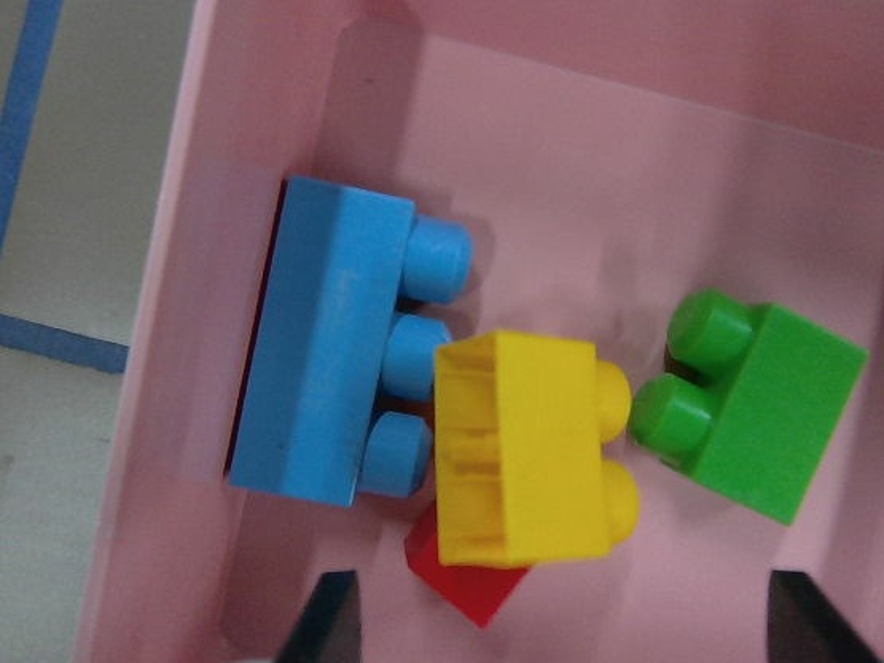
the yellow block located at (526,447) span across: 4.3 centimetres
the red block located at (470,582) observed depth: 23.4 centimetres
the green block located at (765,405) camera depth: 23.8 centimetres
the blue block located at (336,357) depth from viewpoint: 22.3 centimetres
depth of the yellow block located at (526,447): 18.1 centimetres
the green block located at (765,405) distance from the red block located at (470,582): 11.0 centimetres
